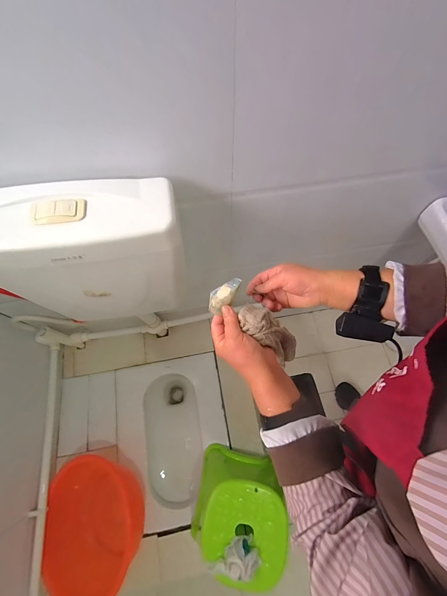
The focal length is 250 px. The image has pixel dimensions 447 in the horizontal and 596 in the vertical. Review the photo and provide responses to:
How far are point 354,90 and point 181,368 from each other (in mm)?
1055

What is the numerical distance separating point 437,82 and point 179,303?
2.857 ft

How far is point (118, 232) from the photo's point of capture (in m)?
0.384

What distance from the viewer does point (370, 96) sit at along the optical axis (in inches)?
17.50

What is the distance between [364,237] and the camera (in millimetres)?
798

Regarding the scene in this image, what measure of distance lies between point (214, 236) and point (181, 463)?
91.7cm

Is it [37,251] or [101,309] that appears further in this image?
[101,309]

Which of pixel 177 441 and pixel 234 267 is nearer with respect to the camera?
pixel 234 267

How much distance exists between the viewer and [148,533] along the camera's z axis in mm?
882

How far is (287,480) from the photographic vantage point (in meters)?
0.297

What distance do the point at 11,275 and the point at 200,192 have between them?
1.188ft

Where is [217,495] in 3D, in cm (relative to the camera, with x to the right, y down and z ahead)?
(-1.6, 55.3, 71.1)

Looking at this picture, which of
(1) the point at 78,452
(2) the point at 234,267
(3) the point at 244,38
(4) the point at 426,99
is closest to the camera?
(3) the point at 244,38

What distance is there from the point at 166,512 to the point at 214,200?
108.0 centimetres

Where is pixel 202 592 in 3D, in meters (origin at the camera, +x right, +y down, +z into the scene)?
(-0.086, 1.213, 1.048)

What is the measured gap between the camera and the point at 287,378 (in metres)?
0.351

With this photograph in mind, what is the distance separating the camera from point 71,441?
1.033 m

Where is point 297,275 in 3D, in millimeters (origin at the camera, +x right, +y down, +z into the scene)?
(111, -33, 380)

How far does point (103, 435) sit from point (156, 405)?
223 mm

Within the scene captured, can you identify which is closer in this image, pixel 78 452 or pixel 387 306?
pixel 387 306

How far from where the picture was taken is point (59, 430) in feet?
3.363

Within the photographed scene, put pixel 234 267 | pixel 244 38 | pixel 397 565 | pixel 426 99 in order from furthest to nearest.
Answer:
pixel 234 267 → pixel 426 99 → pixel 244 38 → pixel 397 565

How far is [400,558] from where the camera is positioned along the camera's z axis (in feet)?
0.586
